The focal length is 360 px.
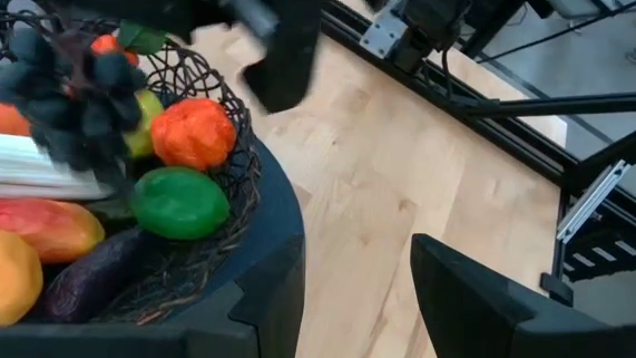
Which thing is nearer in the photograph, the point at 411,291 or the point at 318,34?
the point at 318,34

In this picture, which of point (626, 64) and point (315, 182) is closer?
point (315, 182)

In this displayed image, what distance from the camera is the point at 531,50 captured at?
2530 mm

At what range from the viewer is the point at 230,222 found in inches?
13.55

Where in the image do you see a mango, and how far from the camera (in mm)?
(31,224), 296 mm

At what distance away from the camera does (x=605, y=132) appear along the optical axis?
2.361 m

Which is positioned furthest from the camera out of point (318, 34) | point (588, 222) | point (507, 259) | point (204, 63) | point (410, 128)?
point (588, 222)

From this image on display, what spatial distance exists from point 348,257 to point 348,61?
0.335 m

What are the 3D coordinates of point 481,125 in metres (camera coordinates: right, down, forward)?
(0.283, -0.092, 0.620)

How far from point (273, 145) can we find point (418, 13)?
0.940ft

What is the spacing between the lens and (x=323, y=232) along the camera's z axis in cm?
45.3

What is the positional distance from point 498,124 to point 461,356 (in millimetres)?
648

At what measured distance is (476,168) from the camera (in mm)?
589

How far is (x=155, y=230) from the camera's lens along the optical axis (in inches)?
12.44

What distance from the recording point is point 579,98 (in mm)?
525

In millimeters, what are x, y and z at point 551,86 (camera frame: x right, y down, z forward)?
(1579, -624, 2406)

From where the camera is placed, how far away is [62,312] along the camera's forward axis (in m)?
0.279

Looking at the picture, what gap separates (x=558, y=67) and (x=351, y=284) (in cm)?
285.5
